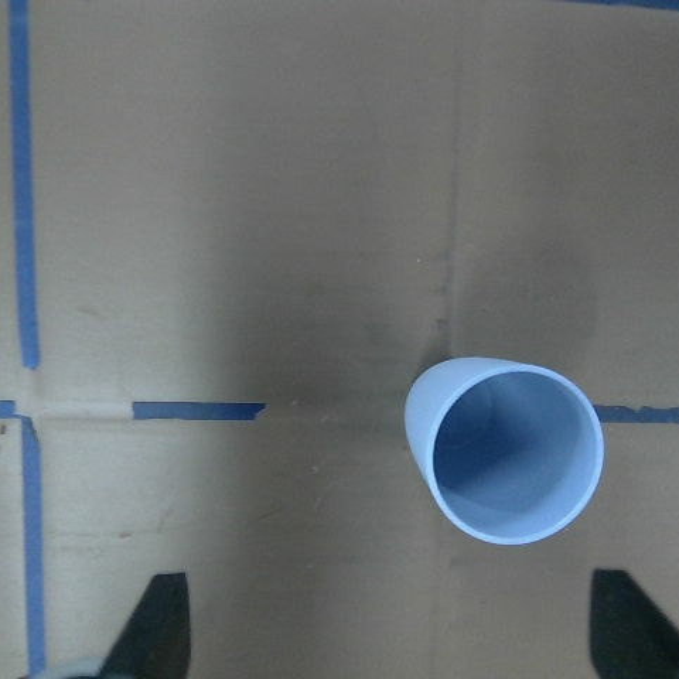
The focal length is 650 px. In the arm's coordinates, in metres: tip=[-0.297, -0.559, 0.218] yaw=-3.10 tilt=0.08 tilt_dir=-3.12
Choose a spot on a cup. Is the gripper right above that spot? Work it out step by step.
Cup: pixel (502, 432)
Going straight down, the gripper lands at: (333, 402)
Error right in the image: about 0.094 m
Error up in the image: about -0.016 m
Image right, in the arm's axes = (cos(yaw), sin(yaw)) = (cos(-3.10), sin(-3.10)) = (-0.999, -0.042)
Image up, in the arm's axes = (-sin(yaw), cos(yaw)) = (0.042, -0.999)
Move = error right * image right + error up * image up = 0.094 * (-0.999, -0.042) + (-0.016) * (0.042, -0.999) = (-0.095, 0.012) m
Goal = tip + move = (-0.297, -0.559) + (-0.095, 0.012) = (-0.392, -0.547) m
Length of the move = sqrt((-0.095)^2 + 0.012^2) = 0.096 m
Lined up (within 0.02 m)? 0.096 >= 0.02, so no
